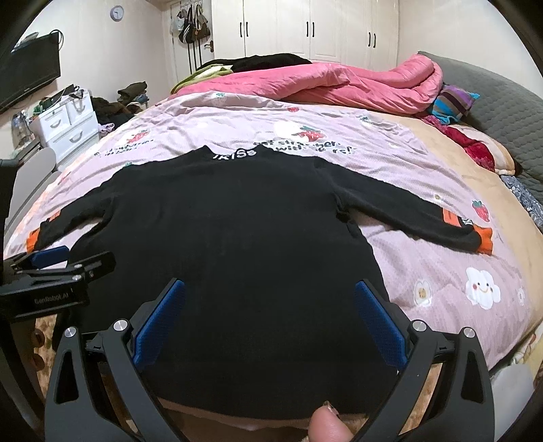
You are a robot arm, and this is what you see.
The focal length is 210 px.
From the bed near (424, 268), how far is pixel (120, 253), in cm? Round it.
Roughly 39 cm.

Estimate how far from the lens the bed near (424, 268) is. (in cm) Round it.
20 cm.

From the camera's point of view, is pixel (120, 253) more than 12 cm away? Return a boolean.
True

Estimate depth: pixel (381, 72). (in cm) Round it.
Maybe 96 cm.

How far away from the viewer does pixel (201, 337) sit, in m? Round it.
Roughly 0.17 m.

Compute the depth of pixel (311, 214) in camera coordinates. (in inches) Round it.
Approximately 11 in.

